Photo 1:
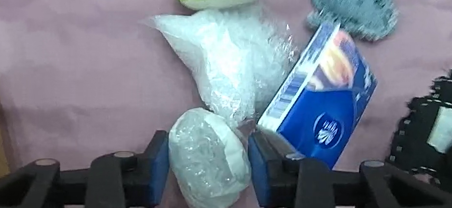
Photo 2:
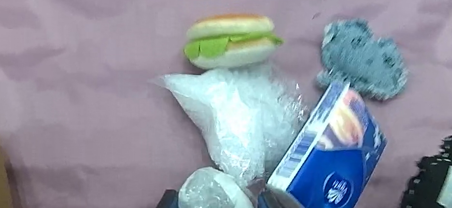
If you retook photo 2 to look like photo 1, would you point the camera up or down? down
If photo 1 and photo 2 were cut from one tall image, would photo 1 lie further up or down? down
